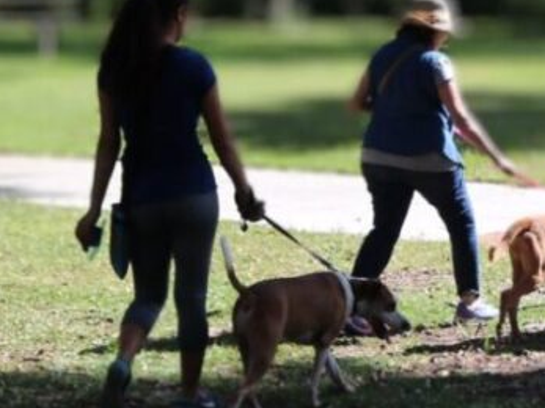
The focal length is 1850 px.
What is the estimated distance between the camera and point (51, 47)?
2870cm

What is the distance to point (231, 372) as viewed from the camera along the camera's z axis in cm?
769

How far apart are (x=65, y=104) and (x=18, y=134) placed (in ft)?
9.70

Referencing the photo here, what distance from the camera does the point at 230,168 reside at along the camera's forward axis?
21.7 ft

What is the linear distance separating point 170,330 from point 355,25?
3390 centimetres

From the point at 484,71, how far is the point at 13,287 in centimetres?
1836

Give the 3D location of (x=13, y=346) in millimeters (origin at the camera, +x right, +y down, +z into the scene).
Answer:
(-1145, 627, 8267)

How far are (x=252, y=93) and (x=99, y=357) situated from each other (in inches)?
577

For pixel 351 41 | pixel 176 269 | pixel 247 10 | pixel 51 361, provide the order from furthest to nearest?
pixel 247 10, pixel 351 41, pixel 51 361, pixel 176 269

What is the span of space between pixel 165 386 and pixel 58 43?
2441 cm

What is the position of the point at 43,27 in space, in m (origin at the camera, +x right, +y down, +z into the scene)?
(-3.54, -2.73, 28.69)

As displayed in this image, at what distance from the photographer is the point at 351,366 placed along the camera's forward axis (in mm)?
7771

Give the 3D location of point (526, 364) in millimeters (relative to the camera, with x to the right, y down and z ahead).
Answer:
(1082, 685, 7877)

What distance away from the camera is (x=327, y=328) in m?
7.00

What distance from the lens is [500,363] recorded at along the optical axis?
7.90 meters

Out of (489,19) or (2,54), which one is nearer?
(2,54)

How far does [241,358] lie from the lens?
290 inches

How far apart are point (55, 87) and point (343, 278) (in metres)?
15.7

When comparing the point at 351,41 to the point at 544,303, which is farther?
the point at 351,41

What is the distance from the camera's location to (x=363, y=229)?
10.8m

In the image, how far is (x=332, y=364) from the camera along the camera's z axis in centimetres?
721

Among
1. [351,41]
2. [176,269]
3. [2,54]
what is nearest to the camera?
[176,269]
